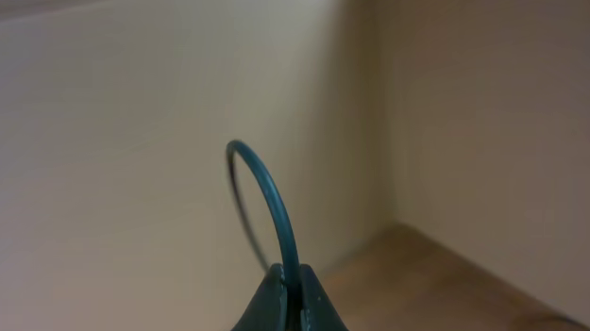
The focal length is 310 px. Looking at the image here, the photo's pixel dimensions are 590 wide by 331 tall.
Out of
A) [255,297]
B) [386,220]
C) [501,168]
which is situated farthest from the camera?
[386,220]

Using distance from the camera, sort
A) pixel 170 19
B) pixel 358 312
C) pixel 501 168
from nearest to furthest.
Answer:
1. pixel 170 19
2. pixel 501 168
3. pixel 358 312

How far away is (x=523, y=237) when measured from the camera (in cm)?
63.9

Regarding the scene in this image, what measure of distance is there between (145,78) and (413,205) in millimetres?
740

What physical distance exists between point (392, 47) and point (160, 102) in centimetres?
52.9

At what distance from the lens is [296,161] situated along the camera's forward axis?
0.693 m

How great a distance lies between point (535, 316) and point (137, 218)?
82.0 cm

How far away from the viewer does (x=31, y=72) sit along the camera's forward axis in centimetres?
42.5

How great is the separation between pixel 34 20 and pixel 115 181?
256mm

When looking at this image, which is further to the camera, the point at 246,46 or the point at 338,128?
the point at 338,128

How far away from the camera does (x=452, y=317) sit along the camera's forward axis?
674 millimetres

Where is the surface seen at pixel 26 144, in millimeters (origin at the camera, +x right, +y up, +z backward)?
(-398, 31, -446)

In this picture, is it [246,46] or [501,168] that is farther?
[501,168]

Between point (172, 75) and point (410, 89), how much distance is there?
0.525 meters

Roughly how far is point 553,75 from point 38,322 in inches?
37.59

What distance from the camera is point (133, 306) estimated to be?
23.67 inches

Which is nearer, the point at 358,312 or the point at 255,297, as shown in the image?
the point at 255,297

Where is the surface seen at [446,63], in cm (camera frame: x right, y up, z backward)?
(31.0, 20.8, -62.6)

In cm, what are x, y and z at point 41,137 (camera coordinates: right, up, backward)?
(-38.2, 4.3, -45.1)

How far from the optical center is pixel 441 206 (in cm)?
79.2

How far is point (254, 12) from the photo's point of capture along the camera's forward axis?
554mm

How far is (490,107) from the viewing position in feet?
1.926

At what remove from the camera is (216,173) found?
60.6 cm
